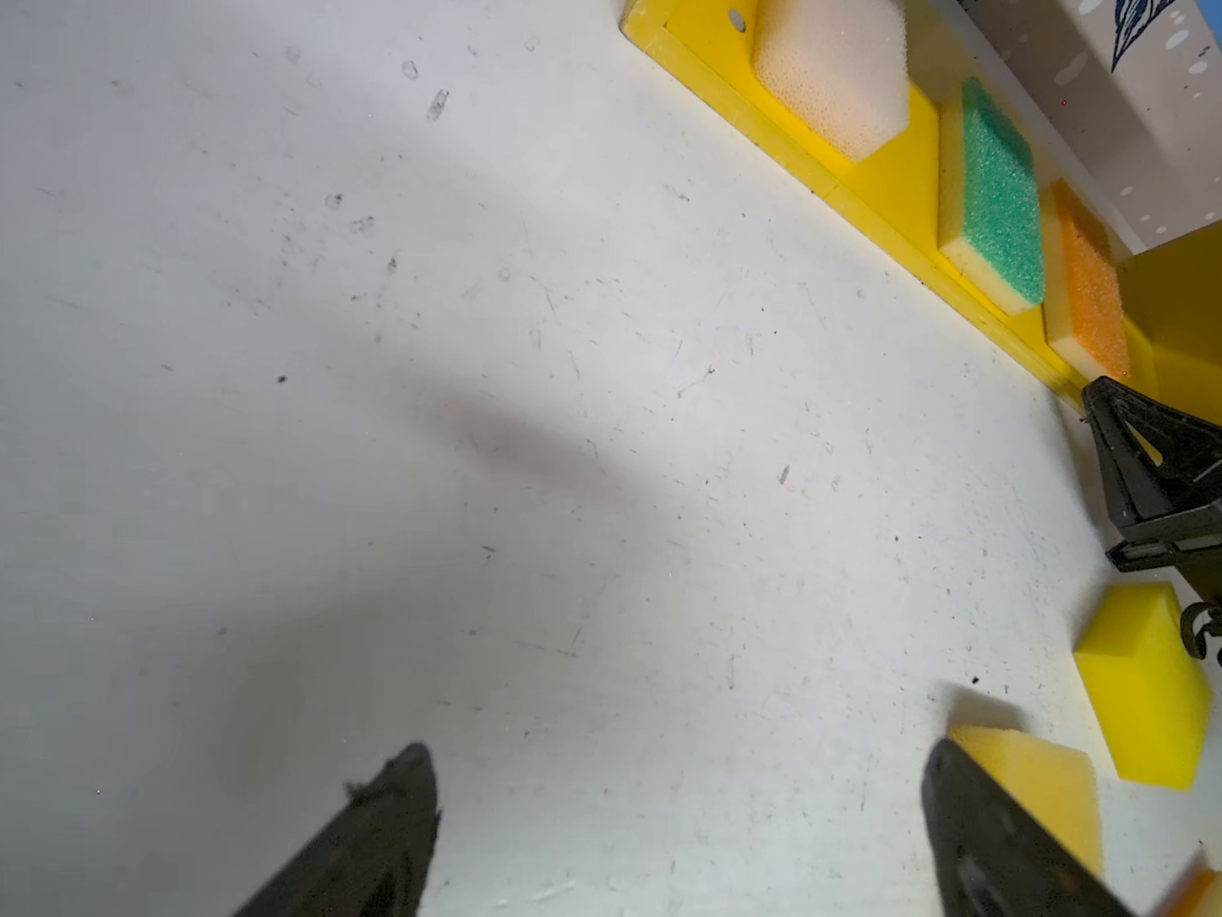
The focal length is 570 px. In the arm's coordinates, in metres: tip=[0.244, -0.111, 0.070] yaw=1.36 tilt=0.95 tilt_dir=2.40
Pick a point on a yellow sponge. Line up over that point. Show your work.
Yellow sponge: pixel (1145, 679)
Spot straight below the gripper: (526, 726)
Error right in the picture ≈ 0.313 m
Error up in the picture ≈ -0.001 m
Picture right, in the arm's axes = (cos(yaw), sin(yaw)) = (cos(1.36), sin(1.36)) = (0.209, 0.978)
Picture up, in the arm's axes = (-sin(yaw), cos(yaw)) = (-0.978, 0.209)
Move = error right × picture right + error up × picture up = 0.313 × (0.209, 0.978) + (-0.001) × (-0.978, 0.209) = (0.066, 0.306) m
Goal = tip + move = (0.244, -0.111) + (0.066, 0.306) = (0.310, 0.195) m
Length of the move = √(0.066² + 0.306²) = 0.313 m
Lined up before the move (within 0.02 m)? 0.313 ≥ 0.02, so no
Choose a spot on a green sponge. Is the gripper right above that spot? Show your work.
Green sponge: pixel (987, 166)
Spot straight below the gripper: (526, 726)
Error right in the picture ≈ 0.229 m
Error up in the picture ≈ 0.249 m
Picture right, in the arm's axes = (cos(yaw), sin(yaw)) = (cos(1.36), sin(1.36)) = (0.209, 0.978)
Picture up, in the arm's axes = (-sin(yaw), cos(yaw)) = (-0.978, 0.209)
Move = error right × picture right + error up × picture up = 0.229 × (0.209, 0.978) + 0.249 × (-0.978, 0.209) = (-0.196, 0.276) m
Goal = tip + move = (0.244, -0.111) + (-0.196, 0.276) = (0.048, 0.165) m
Length of the move = √((-0.196)² + 0.276²) = 0.339 m
Lined up (within 0.02 m)? 0.339 ≥ 0.02, so no
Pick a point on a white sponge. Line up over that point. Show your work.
White sponge: pixel (829, 49)
Spot straight below the gripper: (526, 726)
Error right in the picture ≈ 0.092 m
Error up in the picture ≈ 0.230 m
Picture right, in the arm's axes = (cos(yaw), sin(yaw)) = (cos(1.36), sin(1.36)) = (0.209, 0.978)
Picture up, in the arm's axes = (-sin(yaw), cos(yaw)) = (-0.978, 0.209)
Move = error right × picture right + error up × picture up = 0.092 × (0.209, 0.978) + 0.230 × (-0.978, 0.209) = (-0.206, 0.138) m
Goal = tip + move = (0.244, -0.111) + (-0.206, 0.138) = (0.038, 0.027) m
Length of the move = √((-0.206)² + 0.138²) = 0.248 m
Lined up before the move (within 0.02 m)? 0.248 ≥ 0.02, so no
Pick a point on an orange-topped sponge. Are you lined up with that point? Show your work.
Orange-topped sponge: pixel (1082, 313)
Spot straight below the gripper: (526, 726)
Error right in the picture ≈ 0.326 m
Error up in the picture ≈ 0.196 m
Picture right, in the arm's axes = (cos(yaw), sin(yaw)) = (cos(1.36), sin(1.36)) = (0.209, 0.978)
Picture up, in the arm's axes = (-sin(yaw), cos(yaw)) = (-0.978, 0.209)
Move = error right × picture right + error up × picture up = 0.326 × (0.209, 0.978) + 0.196 × (-0.978, 0.209) = (-0.124, 0.360) m
Goal = tip + move = (0.244, -0.111) + (-0.124, 0.360) = (0.120, 0.249) m
Length of the move = √((-0.124)² + 0.360²) = 0.381 m
Lined up (within 0.02 m)? 0.381 ≥ 0.02, so no
